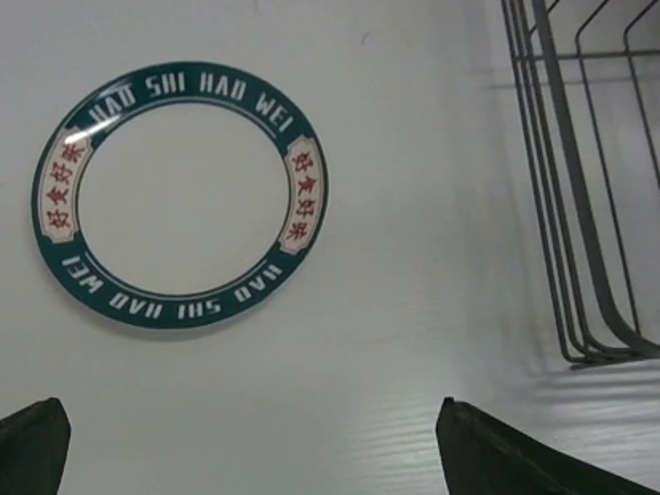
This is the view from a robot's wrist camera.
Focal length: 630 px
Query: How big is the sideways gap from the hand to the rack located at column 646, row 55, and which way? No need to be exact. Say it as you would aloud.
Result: Twenty-five centimetres right.
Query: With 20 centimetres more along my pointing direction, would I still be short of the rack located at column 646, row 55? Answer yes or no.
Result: Yes.
